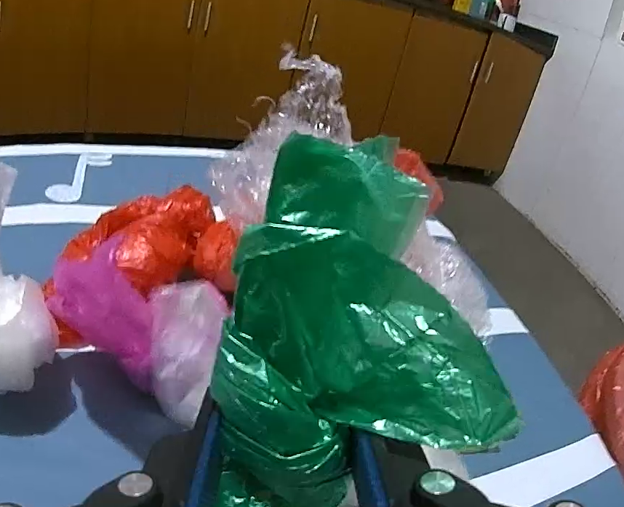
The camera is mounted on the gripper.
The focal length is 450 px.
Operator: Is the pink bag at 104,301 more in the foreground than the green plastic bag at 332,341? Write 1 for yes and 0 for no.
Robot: 0
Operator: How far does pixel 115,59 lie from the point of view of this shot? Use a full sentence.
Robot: Pixel 115,59 is at a depth of 137.0 centimetres.
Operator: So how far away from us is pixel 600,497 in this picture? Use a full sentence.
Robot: The distance between the lens and pixel 600,497 is 20.1 centimetres.
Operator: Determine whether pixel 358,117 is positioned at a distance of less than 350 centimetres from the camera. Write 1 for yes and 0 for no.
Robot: 1
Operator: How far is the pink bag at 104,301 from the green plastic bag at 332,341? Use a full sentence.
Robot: The estimated distance from the green plastic bag at 332,341 to the pink bag at 104,301 is 12.3 centimetres.
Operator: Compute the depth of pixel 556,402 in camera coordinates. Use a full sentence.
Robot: Pixel 556,402 is at a depth of 26.7 centimetres.
